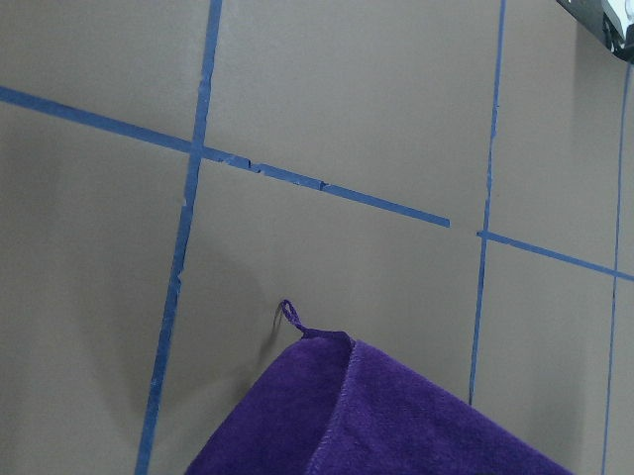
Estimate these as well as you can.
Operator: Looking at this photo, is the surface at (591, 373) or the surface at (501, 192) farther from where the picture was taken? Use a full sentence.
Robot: Of the surface at (591, 373) and the surface at (501, 192), the one farther from the camera is the surface at (591, 373).
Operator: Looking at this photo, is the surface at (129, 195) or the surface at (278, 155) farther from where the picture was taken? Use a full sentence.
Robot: Of the surface at (129, 195) and the surface at (278, 155), the one farther from the camera is the surface at (278, 155).
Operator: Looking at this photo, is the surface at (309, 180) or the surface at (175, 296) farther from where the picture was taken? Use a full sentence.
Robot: Of the surface at (309, 180) and the surface at (175, 296), the one farther from the camera is the surface at (309, 180).
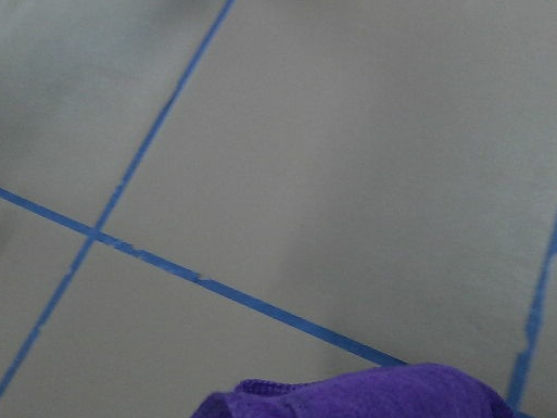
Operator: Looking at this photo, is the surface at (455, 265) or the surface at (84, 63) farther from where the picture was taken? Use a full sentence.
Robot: Of the surface at (455, 265) and the surface at (84, 63), the one farther from the camera is the surface at (84, 63).
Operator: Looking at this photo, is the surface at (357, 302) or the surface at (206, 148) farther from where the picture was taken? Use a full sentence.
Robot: Of the surface at (357, 302) and the surface at (206, 148), the one farther from the camera is the surface at (206, 148).
